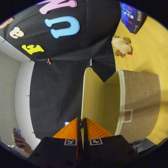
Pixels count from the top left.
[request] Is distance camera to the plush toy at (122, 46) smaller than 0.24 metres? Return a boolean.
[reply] False
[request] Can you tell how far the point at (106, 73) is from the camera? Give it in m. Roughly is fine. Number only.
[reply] 1.02
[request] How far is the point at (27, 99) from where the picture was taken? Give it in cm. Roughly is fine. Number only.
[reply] 147
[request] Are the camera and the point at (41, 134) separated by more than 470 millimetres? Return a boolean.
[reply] True
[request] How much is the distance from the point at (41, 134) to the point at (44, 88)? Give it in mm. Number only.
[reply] 1201
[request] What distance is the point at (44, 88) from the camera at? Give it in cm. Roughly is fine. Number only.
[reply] 124
